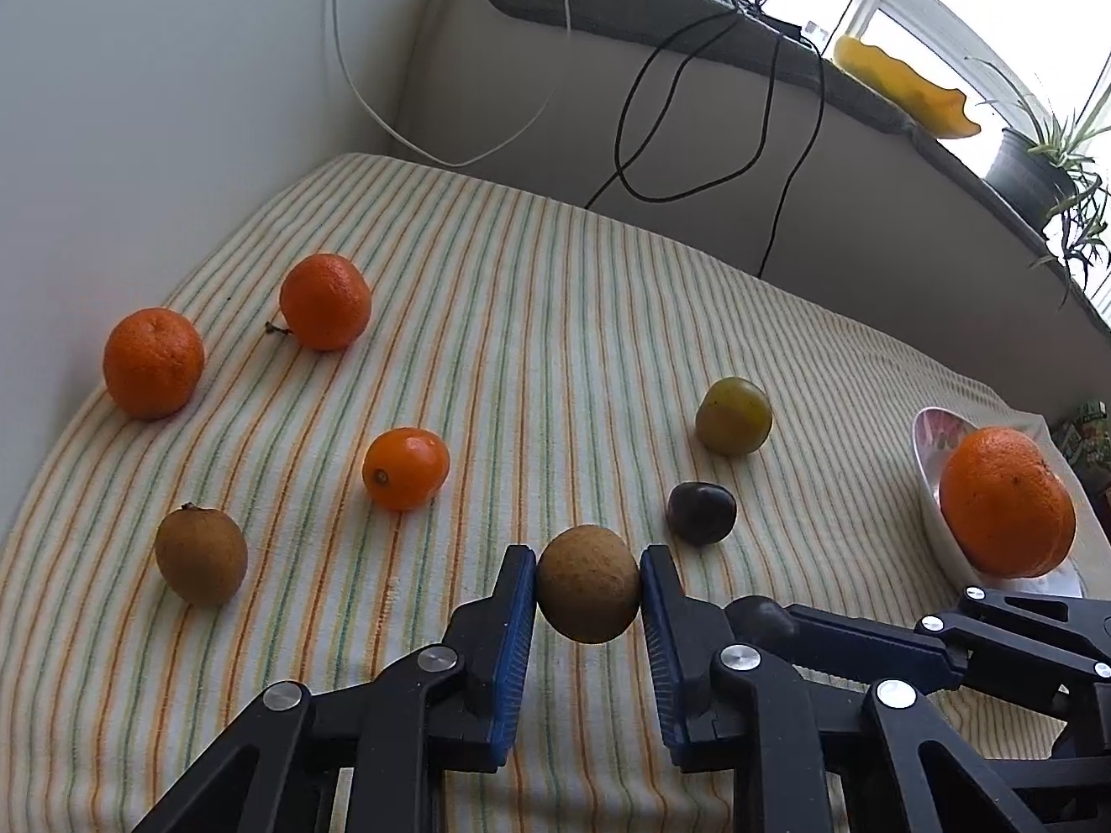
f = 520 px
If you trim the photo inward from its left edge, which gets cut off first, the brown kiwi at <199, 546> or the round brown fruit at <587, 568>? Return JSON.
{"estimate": "the brown kiwi"}
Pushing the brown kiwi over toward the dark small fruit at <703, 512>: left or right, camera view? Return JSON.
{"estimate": "right"}
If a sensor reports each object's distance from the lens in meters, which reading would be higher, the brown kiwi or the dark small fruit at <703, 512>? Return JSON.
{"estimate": "the dark small fruit"}
